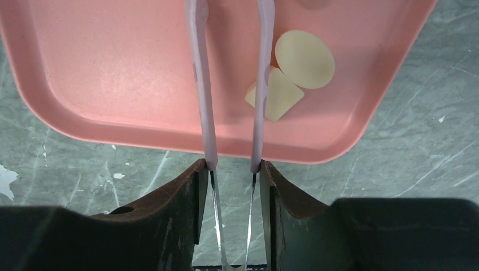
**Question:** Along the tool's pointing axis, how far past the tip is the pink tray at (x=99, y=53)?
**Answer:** Still 4.5 centimeters.

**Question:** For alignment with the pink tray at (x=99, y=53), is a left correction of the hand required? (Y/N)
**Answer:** Y.

